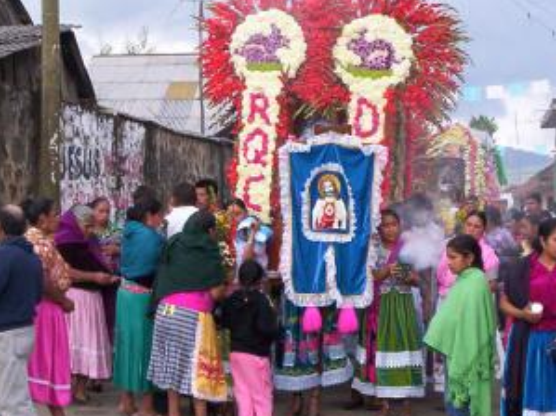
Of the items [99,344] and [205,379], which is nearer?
[205,379]

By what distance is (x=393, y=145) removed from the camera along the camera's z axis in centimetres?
1075

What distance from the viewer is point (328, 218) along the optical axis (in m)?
9.55

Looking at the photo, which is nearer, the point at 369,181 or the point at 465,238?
the point at 465,238

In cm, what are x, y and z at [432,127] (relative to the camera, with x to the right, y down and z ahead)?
(163, -85, 1144)

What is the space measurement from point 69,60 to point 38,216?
7369mm

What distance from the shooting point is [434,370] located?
33.0ft

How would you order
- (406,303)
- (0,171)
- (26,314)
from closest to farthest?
(26,314), (406,303), (0,171)

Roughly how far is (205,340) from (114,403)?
2023 mm

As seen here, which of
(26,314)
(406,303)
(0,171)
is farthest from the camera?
(0,171)

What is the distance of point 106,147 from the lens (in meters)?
15.3

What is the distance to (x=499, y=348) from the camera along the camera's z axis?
28.7 ft

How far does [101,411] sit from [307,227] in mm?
2477

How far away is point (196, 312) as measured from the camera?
8586 millimetres

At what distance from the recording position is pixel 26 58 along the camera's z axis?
1310 centimetres

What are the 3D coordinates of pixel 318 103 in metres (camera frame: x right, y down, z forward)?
(0.40, -1.03, 10.61)

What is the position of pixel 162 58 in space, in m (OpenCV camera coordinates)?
(-3.71, -4.82, 35.11)

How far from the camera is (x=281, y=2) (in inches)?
428

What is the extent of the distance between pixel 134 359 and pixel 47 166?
326cm

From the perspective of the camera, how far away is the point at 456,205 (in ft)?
57.2

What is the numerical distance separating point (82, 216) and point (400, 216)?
9.78ft

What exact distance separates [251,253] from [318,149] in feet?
3.65

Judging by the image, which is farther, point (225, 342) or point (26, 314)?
point (225, 342)
